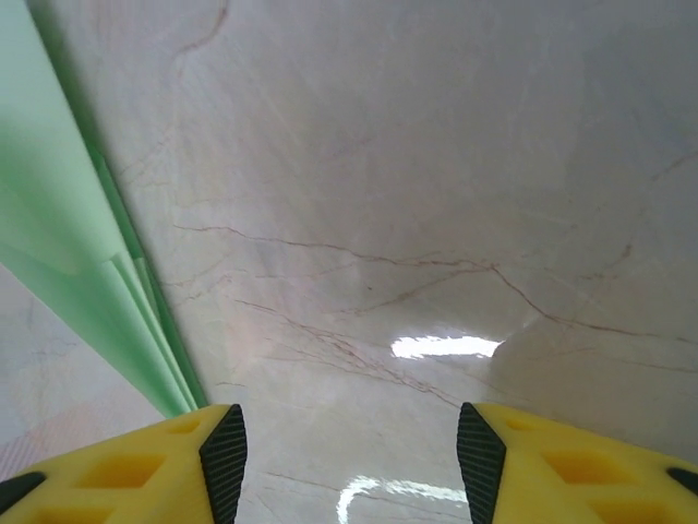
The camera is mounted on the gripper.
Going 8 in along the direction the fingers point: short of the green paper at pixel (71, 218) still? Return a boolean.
false
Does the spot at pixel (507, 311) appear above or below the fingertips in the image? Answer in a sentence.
The spot at pixel (507, 311) appears above the fingertips in the image.
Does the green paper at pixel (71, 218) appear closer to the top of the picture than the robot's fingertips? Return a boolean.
True.
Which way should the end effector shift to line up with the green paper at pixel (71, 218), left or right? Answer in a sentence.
Horizontally, the green paper at pixel (71, 218) is offset from the gripper to the left.
